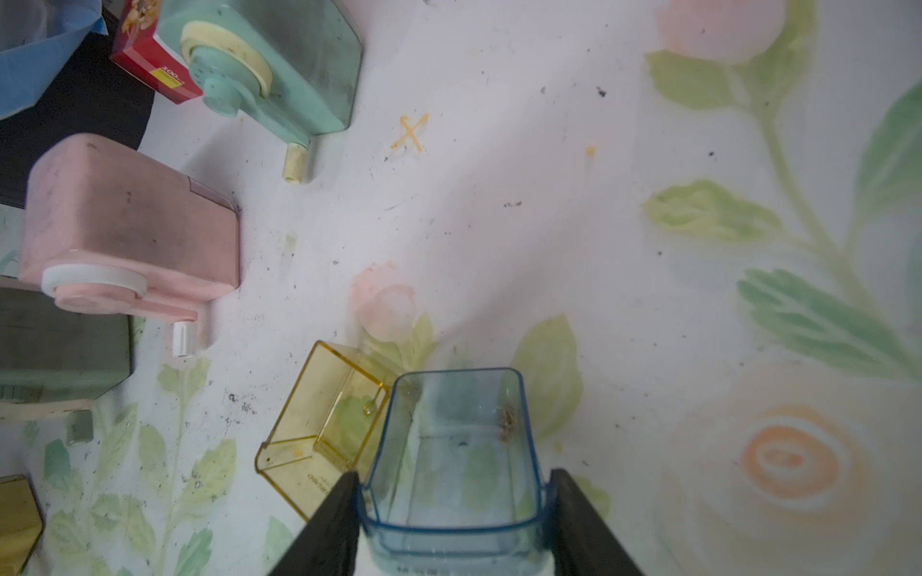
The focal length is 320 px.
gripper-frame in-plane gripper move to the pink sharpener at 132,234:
16 centimetres left, 4 centimetres up.
